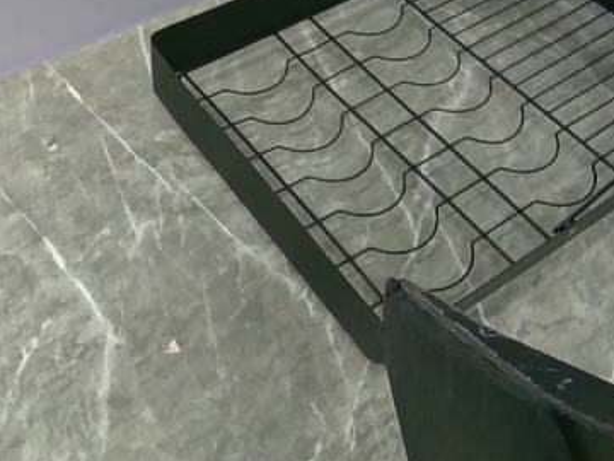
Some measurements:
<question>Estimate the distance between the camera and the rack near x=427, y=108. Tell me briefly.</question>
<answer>Somewhere near 53.5 cm.</answer>
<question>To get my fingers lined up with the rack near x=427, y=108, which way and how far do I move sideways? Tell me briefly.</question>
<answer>17.2 cm to the right.</answer>
